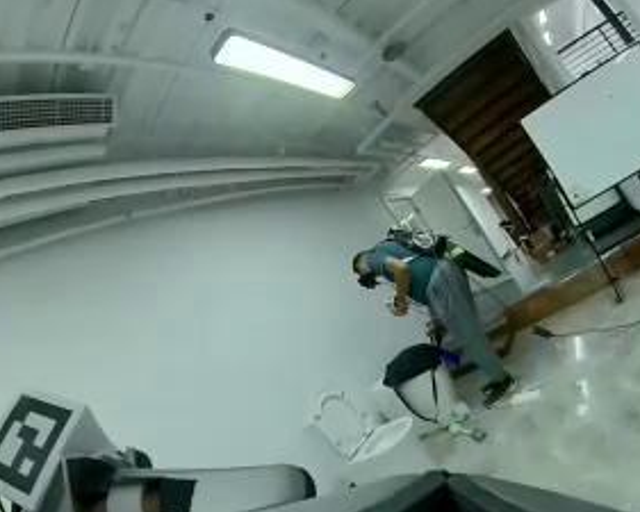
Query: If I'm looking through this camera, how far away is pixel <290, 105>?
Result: approx. 3.03 m
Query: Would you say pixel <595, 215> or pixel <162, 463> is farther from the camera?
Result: pixel <595, 215>
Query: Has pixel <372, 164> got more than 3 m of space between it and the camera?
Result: yes
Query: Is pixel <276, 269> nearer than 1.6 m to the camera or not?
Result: no
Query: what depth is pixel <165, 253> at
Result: approx. 2.57 m
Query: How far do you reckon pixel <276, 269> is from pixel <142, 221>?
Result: approx. 1.12 m
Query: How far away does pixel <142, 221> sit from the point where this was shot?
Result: approx. 2.60 m
